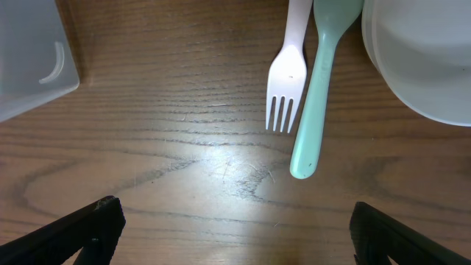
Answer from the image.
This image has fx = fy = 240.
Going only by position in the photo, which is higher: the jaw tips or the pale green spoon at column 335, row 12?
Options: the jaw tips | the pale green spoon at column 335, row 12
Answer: the pale green spoon at column 335, row 12
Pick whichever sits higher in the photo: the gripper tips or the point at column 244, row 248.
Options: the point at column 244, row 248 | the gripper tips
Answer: the gripper tips
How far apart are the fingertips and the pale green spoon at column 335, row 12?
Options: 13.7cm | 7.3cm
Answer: 13.7cm
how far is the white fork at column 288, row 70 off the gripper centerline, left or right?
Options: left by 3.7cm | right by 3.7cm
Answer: right by 3.7cm
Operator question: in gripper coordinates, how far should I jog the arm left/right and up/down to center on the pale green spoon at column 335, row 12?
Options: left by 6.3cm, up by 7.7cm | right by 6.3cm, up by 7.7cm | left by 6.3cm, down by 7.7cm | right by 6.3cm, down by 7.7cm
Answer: right by 6.3cm, up by 7.7cm
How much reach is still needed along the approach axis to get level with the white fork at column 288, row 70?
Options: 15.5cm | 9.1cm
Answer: 9.1cm
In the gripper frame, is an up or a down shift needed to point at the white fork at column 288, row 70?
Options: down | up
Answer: up
